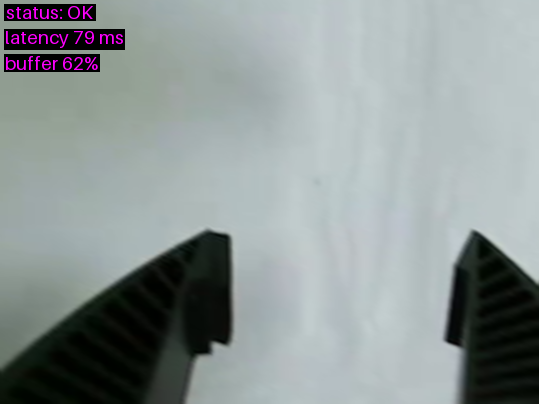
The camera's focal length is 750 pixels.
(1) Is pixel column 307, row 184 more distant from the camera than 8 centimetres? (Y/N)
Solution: Y
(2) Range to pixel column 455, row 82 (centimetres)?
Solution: 16.9 centimetres
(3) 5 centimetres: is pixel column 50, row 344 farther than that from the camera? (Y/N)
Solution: Y
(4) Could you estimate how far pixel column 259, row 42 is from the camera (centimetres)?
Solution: 17.1 centimetres
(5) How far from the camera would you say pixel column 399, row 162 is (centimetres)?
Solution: 17.5 centimetres
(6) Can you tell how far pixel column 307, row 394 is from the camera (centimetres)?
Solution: 19.2 centimetres
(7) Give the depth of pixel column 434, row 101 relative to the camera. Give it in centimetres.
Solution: 17.0 centimetres
